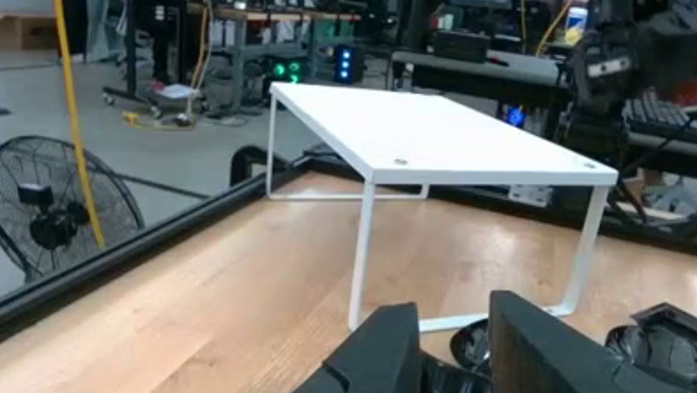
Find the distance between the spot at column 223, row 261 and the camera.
approximately 532 mm

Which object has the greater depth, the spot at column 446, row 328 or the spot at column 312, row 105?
the spot at column 312, row 105

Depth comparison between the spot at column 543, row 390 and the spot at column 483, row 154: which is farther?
the spot at column 483, row 154

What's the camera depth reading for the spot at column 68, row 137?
approximately 3558 mm

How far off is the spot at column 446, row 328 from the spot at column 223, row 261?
approximately 212 mm

